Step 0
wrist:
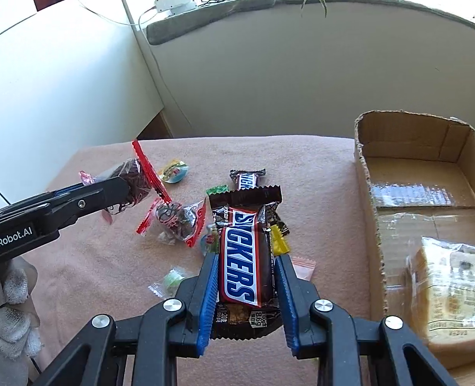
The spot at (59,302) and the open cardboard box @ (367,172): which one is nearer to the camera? open cardboard box @ (367,172)
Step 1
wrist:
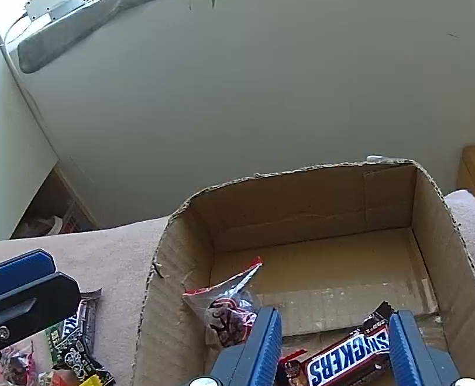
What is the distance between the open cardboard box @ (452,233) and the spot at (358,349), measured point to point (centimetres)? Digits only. 8.2
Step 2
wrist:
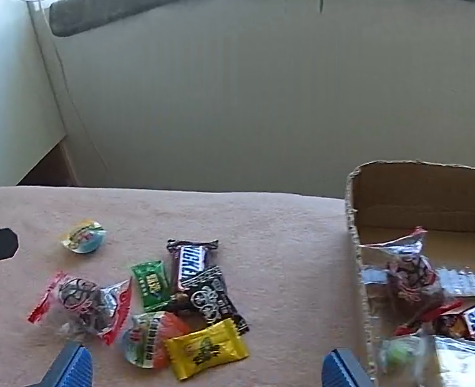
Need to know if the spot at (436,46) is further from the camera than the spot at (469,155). No
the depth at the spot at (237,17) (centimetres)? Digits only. 64.0
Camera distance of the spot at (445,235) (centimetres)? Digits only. 30.0
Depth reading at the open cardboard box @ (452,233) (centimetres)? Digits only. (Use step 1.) 16.6
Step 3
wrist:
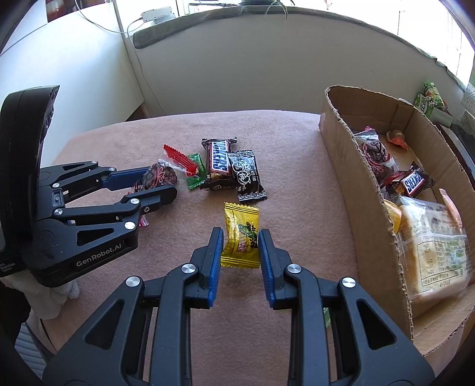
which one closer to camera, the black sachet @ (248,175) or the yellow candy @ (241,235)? yellow candy
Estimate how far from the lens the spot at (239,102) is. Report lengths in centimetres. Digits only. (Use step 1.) 67.9
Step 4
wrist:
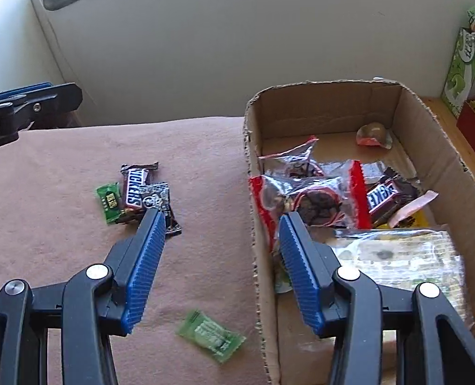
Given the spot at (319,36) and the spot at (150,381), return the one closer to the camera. spot at (150,381)
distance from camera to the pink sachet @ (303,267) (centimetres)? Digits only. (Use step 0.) 19.1
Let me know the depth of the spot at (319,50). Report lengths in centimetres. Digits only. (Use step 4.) 63.3
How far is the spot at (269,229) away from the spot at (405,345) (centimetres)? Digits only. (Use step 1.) 18.0
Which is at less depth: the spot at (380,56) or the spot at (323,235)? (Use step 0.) spot at (323,235)
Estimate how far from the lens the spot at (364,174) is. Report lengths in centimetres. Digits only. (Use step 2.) 28.7
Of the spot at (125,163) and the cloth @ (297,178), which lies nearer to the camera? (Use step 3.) cloth @ (297,178)
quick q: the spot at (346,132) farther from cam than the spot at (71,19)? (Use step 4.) No
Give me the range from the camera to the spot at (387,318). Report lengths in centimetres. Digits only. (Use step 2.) 23.7
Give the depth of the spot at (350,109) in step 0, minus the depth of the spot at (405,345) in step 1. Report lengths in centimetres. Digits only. 54.3
